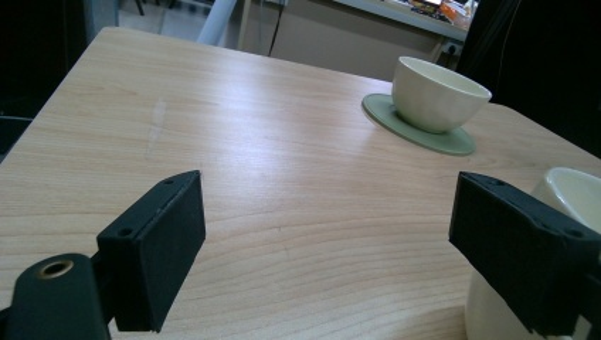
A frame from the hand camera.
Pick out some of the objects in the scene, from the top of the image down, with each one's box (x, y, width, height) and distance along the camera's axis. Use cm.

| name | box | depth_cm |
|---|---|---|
| white bowl | [391, 57, 101, 76] | 34.4 |
| green coaster | [363, 94, 113, 62] | 41.2 |

